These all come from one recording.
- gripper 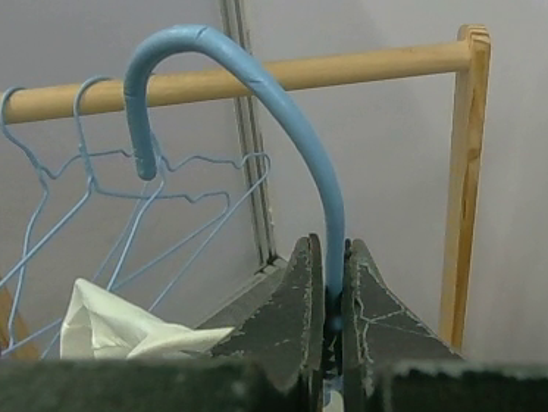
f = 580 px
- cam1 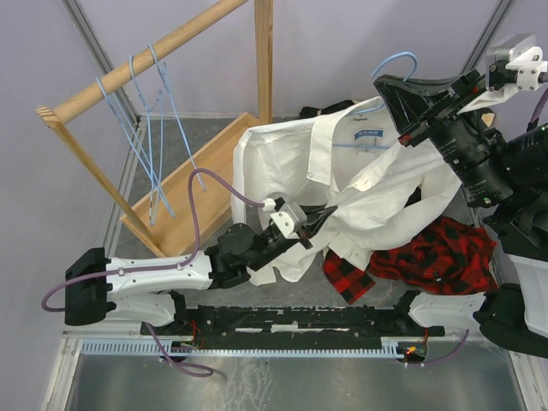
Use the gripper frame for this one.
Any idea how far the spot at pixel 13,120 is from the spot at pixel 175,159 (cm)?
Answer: Roughly 51.3 cm
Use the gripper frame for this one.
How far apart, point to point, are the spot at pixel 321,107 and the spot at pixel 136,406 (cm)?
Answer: Roughly 94.8 cm
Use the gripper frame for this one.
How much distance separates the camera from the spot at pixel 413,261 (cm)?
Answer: Roughly 94.3 cm
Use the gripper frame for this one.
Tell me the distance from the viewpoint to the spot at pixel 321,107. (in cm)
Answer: Roughly 96.1 cm
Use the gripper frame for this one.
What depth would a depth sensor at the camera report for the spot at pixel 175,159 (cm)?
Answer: Roughly 102.7 cm
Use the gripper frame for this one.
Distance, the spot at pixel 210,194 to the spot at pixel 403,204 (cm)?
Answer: Roughly 37.4 cm
